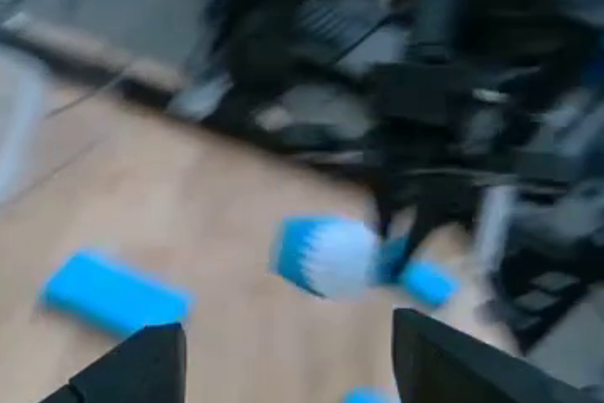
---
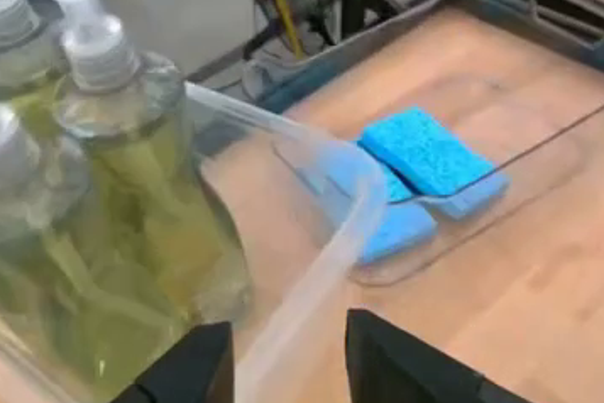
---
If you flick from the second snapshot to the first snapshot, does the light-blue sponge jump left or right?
left

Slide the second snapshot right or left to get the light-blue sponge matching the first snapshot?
left

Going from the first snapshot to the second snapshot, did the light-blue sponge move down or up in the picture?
up

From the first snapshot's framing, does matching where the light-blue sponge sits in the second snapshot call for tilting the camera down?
yes

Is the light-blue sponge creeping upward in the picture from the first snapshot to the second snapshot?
yes

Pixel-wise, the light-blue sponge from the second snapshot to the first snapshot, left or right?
left

